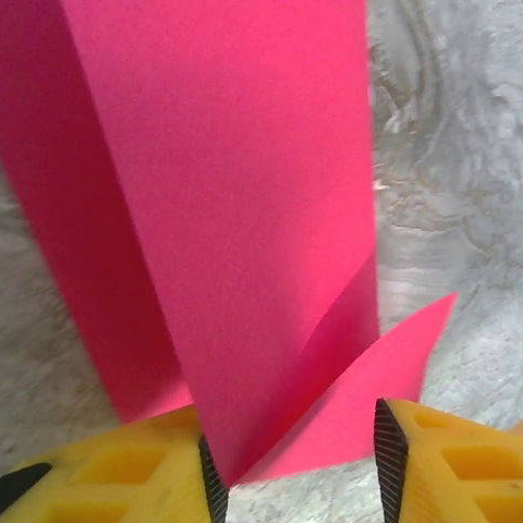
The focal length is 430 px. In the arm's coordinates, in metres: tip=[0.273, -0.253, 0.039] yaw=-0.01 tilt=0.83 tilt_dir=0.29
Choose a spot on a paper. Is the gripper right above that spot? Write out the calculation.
Paper: at (228, 218)
Going straight down, the gripper lands at: (222, 377)
Error right in the image ≈ 0.000 m
Error up in the image ≈ 0.043 m
Image right, in the arm's axes = (cos(yaw), sin(yaw)) = (cos(-0.01), sin(-0.01)) = (1.000, -0.010)
Image up, in the arm's axes = (-sin(yaw), cos(yaw)) = (0.010, 1.000)
Move = error right × image right + error up × image up = 0.000 × (1.000, -0.010) + 0.043 × (0.010, 1.000) = (0.000, 0.043) m
Goal = tip + move = (0.273, -0.253) + (0.000, 0.043) = (0.273, -0.210) m
Distance to move = √(0.000² + 0.043²) = 0.043 m
Lined up (within 0.02 m)? 0.043 ≥ 0.02, so no
